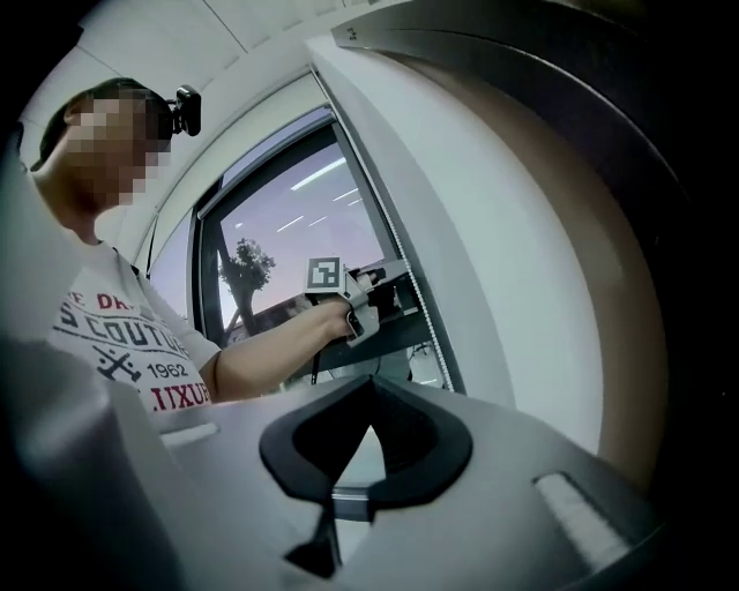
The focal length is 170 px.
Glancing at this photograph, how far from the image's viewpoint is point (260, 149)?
544mm

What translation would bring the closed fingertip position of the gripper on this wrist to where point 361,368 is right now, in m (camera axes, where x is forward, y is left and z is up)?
(0.318, 0.021, -0.142)

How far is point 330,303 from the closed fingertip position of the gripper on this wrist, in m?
0.18

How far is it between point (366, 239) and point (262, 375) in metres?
0.39

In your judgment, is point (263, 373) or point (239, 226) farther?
point (239, 226)

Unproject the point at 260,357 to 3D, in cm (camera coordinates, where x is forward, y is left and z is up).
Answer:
(23.0, 17.1, -9.8)

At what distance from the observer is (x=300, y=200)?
54.5 centimetres

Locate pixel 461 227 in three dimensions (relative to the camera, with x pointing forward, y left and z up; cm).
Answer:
(11.7, -6.5, 4.8)

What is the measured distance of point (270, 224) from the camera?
56.9 cm

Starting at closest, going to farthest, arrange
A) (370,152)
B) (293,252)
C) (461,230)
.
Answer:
(461,230), (370,152), (293,252)

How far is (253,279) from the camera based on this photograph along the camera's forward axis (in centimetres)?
56.4

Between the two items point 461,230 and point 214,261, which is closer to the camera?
point 461,230

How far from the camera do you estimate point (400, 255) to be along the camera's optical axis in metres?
0.40

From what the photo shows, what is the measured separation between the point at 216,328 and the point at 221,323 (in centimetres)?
3.6

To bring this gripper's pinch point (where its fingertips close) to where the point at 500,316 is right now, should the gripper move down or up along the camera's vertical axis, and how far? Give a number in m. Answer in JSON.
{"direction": "up", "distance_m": 0.036}

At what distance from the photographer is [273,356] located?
23.4 cm

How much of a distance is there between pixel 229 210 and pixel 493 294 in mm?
1002

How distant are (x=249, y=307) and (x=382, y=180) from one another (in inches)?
23.65

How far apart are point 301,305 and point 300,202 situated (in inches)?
14.05

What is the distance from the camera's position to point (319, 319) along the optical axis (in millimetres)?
268

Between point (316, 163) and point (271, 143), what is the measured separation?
0.27m

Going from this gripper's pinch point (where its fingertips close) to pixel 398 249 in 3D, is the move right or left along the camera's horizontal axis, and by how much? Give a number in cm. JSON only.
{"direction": "right", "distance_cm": 6.7}

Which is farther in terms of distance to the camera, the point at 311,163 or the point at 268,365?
the point at 311,163

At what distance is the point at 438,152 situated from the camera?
0.398 feet

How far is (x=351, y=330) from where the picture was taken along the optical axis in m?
0.28

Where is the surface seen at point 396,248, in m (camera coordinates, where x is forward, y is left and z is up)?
(0.399, -0.055, 0.103)

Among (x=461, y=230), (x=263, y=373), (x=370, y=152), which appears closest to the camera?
(x=461, y=230)
